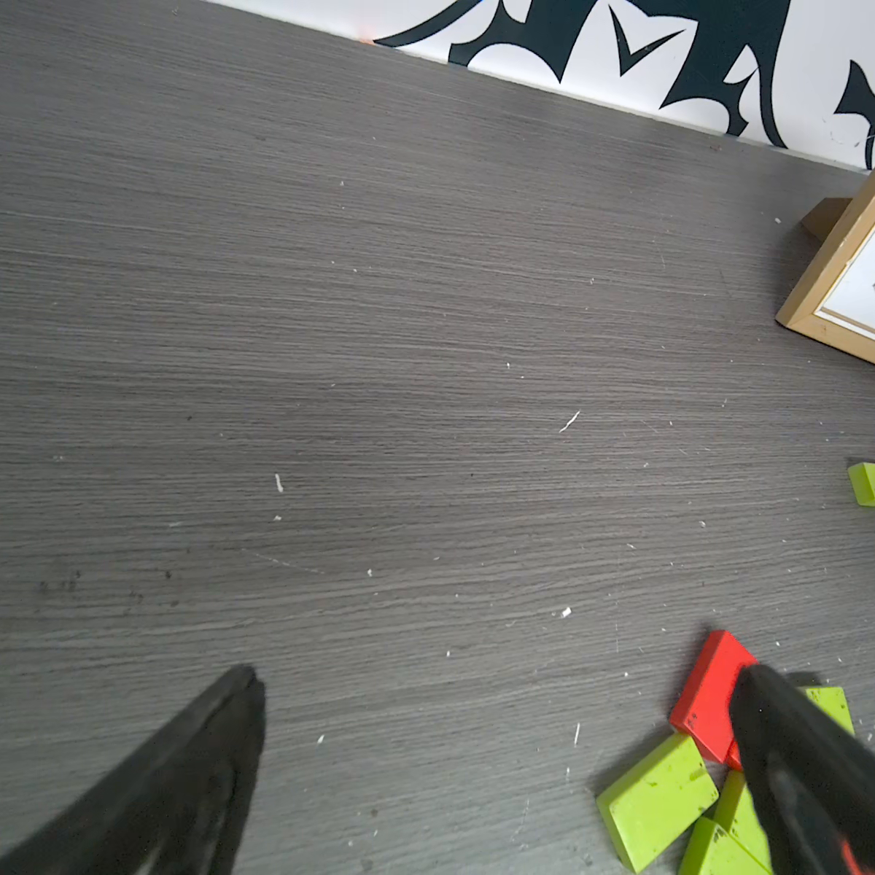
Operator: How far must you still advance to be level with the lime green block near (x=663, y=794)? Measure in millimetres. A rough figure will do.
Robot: about 79 mm
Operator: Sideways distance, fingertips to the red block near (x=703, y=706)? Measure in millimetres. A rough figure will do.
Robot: 119 mm to the right
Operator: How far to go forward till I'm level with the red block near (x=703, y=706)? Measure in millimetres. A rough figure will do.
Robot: about 113 mm
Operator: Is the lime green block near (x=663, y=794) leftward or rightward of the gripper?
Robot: right
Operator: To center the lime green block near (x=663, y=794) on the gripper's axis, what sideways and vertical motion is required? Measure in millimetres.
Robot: 89 mm to the right, then 184 mm down
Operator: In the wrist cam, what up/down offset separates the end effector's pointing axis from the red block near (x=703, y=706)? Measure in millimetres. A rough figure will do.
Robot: 169 mm down
